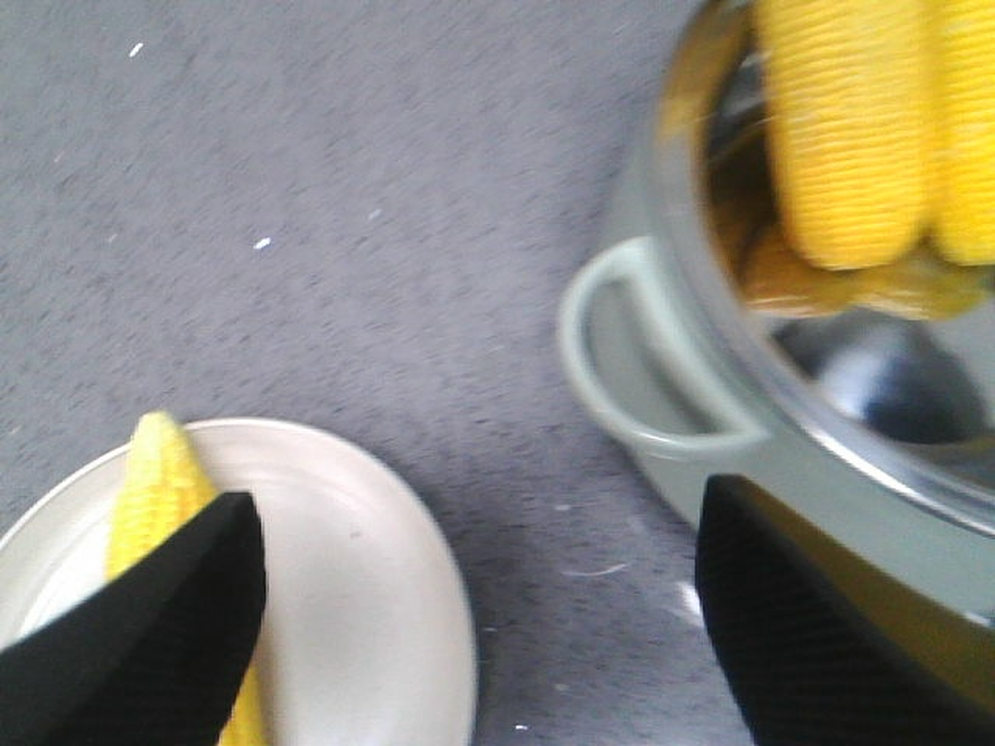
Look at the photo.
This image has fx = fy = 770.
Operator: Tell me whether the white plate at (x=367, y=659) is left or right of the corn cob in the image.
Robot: left
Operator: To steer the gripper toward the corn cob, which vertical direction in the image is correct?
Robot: up
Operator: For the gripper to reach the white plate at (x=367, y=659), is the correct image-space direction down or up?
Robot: down
